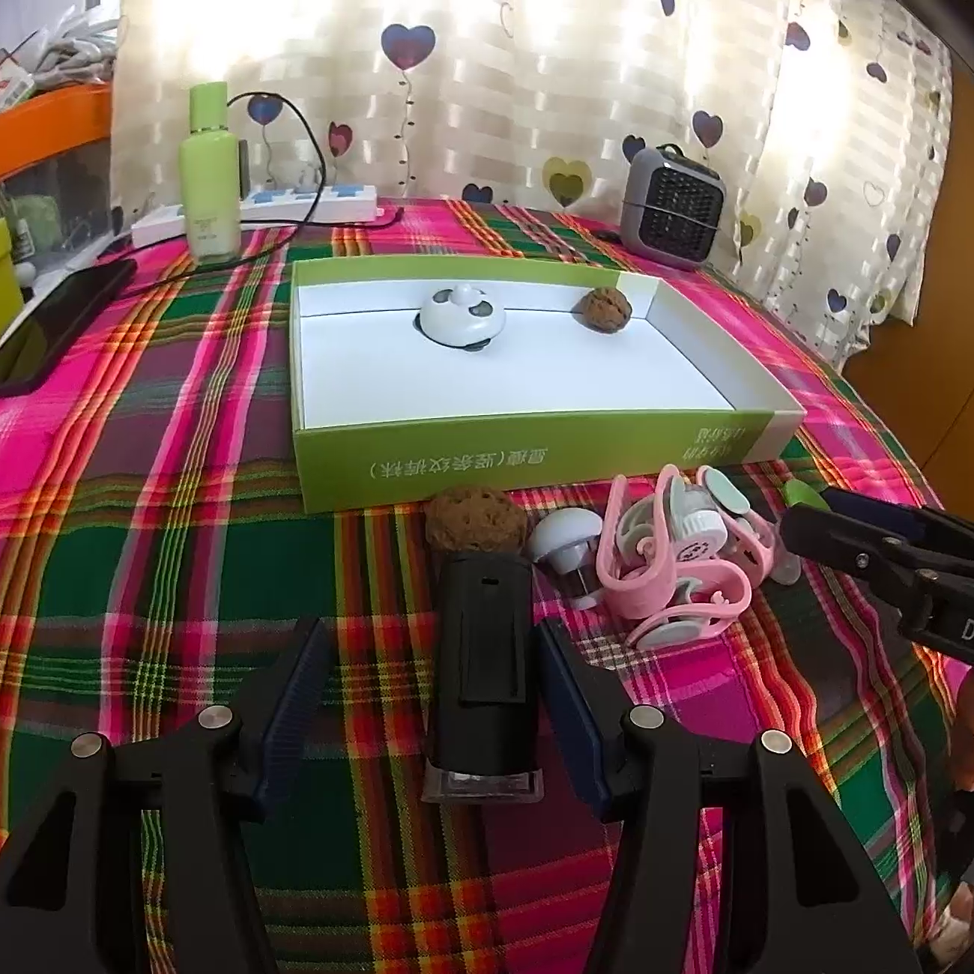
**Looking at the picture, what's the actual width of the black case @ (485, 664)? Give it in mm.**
It measures about 24 mm.

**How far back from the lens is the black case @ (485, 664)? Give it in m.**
The depth is 0.10 m.

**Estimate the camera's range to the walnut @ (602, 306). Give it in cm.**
About 25 cm from the camera.

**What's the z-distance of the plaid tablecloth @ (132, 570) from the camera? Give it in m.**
I'd say 0.13 m.

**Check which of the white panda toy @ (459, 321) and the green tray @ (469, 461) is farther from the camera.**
The white panda toy lies farther out.

